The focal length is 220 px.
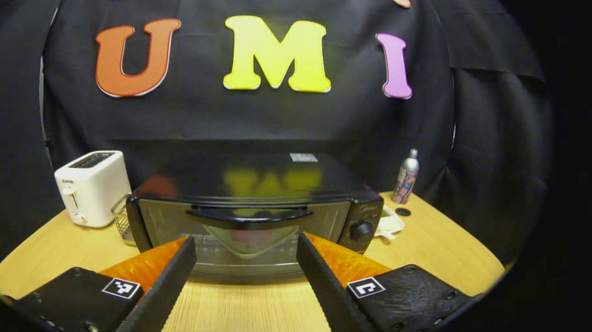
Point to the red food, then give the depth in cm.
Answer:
(251, 238), 24.3 cm

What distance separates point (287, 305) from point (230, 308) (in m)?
0.083

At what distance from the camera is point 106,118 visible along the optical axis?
433 mm

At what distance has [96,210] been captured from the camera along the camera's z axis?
10.98 inches

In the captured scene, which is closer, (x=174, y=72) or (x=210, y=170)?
(x=210, y=170)

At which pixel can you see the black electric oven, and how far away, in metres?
[251,199], 0.226 metres

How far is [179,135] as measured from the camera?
523 millimetres

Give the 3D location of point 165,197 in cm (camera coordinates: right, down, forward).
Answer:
(-14.2, 4.3, 20.1)

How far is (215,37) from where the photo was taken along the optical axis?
1.585ft

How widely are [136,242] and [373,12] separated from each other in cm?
102.5

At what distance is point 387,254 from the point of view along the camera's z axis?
37.3 cm

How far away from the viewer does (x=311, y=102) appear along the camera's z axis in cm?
60.9

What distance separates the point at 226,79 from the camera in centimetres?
52.9

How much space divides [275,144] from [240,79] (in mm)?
240

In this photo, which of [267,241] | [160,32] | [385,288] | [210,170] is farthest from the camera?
[160,32]

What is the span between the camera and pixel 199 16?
0.443 metres

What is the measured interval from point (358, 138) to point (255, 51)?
45.5 cm

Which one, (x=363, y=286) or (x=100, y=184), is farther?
(x=100, y=184)

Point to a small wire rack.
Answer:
[119, 221]

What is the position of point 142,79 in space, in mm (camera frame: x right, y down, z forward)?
(-435, -288, 443)

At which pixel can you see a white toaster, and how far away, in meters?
[92,185], 0.263 meters
